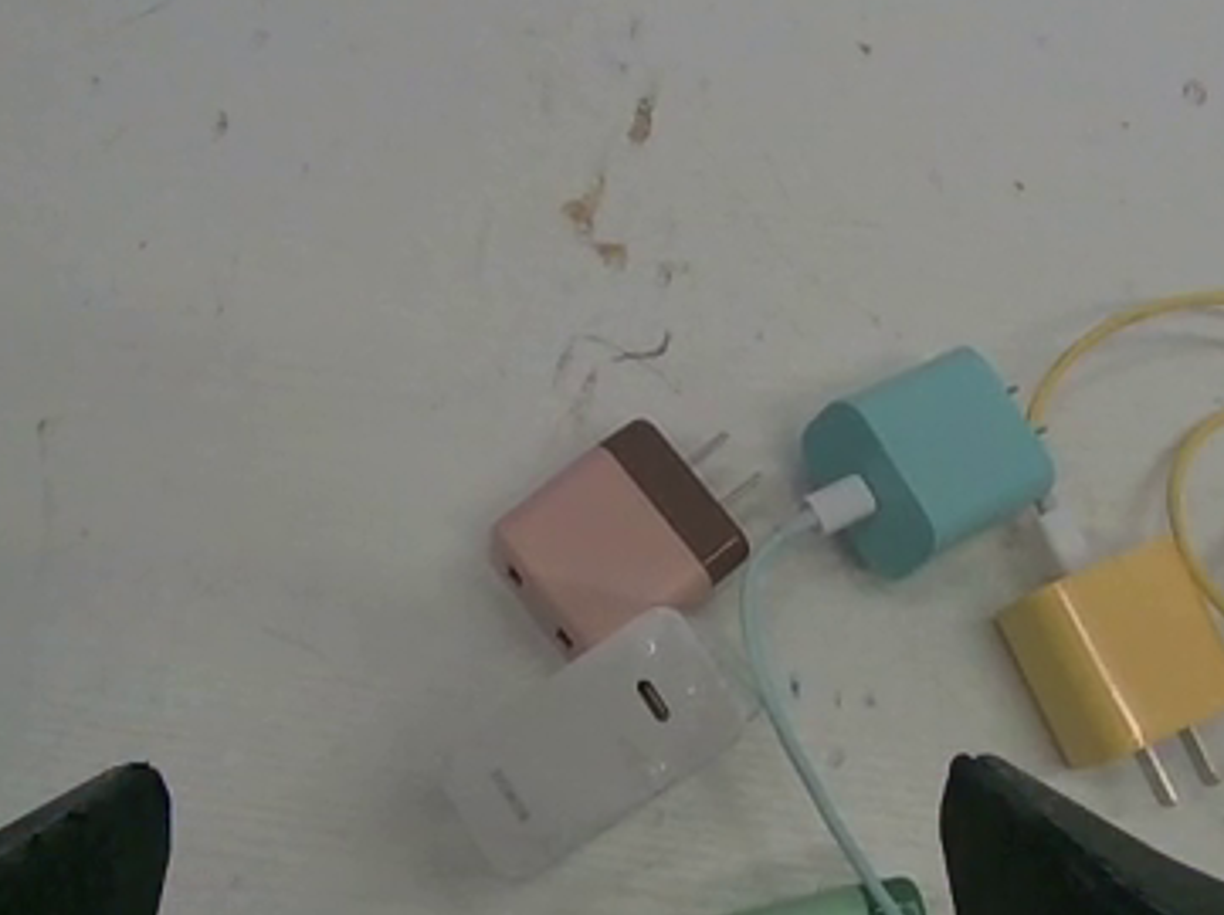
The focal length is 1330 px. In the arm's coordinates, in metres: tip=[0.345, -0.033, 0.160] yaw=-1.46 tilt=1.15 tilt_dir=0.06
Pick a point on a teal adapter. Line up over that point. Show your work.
Teal adapter: pixel (944, 452)
Where the gripper would land: (518, 859)
Gap right in the image ≈ 0.094 m
Gap up in the image ≈ 0.091 m
Image right, in the arm's axes = (cos(yaw), sin(yaw)) = (cos(-1.46), sin(-1.46)) = (0.111, -0.994)
Image up, in the arm's axes = (-sin(yaw), cos(yaw)) = (0.994, 0.111)
Move = gap right × image right + gap up × image up = 0.094 × (0.111, -0.994) + 0.091 × (0.994, 0.111) = (0.101, -0.083) m
New position = tip + move = (0.345, -0.033) + (0.101, -0.083) = (0.446, -0.116) m
Length of the move = √(0.101² + (-0.083)²) = 0.131 m
Lined up before the move (within 0.02 m)? 0.131 ≥ 0.02, so no
